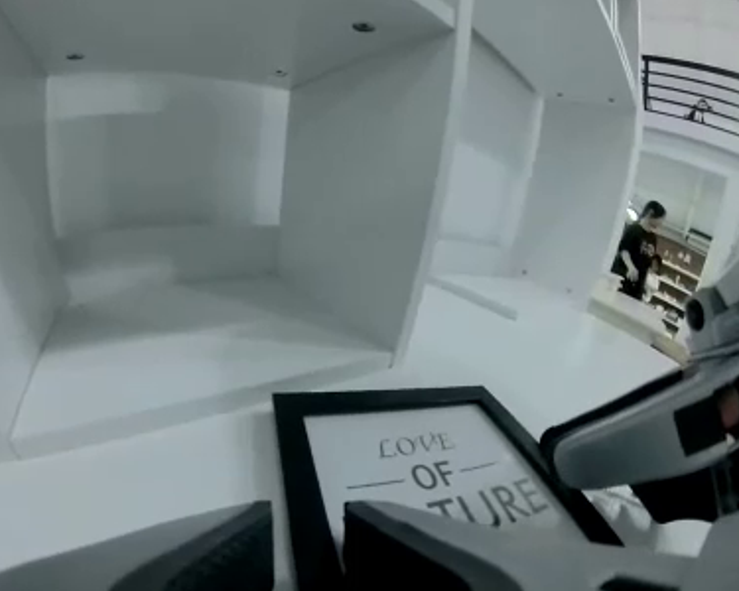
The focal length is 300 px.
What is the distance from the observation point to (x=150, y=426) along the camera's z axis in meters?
0.120

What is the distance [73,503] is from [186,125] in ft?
1.180

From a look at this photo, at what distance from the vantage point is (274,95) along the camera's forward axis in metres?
0.332

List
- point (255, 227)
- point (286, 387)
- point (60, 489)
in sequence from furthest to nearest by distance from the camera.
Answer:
1. point (255, 227)
2. point (286, 387)
3. point (60, 489)

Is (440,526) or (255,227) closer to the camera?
(440,526)

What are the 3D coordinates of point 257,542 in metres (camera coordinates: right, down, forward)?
(-0.033, 0.077, 0.068)

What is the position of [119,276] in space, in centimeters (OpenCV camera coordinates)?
(-26.1, -3.3, 25.3)

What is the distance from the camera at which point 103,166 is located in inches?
9.15

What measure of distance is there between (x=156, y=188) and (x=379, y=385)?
313mm

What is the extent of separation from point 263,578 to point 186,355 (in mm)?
147

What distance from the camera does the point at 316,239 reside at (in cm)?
29.9

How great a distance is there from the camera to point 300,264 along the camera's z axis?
32.7 cm

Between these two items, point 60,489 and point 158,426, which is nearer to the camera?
point 60,489

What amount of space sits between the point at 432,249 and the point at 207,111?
0.292 metres

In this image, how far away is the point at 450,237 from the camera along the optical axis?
2.048 ft

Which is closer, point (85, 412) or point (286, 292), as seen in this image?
point (85, 412)

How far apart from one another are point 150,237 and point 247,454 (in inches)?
11.05

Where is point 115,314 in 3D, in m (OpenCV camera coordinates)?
(-0.220, 0.006, 0.204)

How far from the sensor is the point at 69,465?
0.083 meters

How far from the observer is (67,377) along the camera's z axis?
121 millimetres

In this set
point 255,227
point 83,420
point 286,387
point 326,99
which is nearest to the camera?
point 83,420

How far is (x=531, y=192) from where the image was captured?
75.8 cm

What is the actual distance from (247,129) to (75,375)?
1.047 ft
